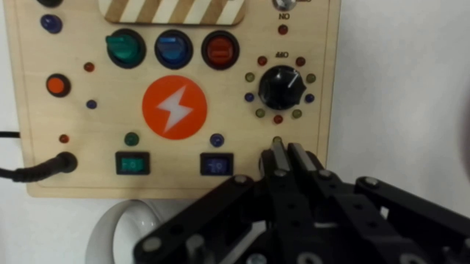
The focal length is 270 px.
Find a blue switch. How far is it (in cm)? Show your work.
Location: (217, 164)
Edge pixels: (200, 164), (232, 164)
Size in the image = 232 - 200 = 32 px
Real size: about 2.1 cm
Depth = focal length * real size / size in the image = 270 * 2.1 / 32 = 17.7 cm
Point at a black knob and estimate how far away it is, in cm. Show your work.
Location: (282, 87)
Edge pixels: (260, 78), (301, 96)
Size in the image = sqrt((301 - 260)^2 + (96 - 78)^2) = 45 px
Real size: about 2.5 cm
Depth = focal length * real size / size in the image = 270 * 2.5 / 45 = 15.0 cm
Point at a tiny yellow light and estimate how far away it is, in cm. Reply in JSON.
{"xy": [277, 139], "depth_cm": 16.8}
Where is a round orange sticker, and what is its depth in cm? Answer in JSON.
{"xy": [175, 107], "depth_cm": 16.5}
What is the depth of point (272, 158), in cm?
15.1
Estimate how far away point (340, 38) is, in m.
0.186
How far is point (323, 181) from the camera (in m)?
0.124
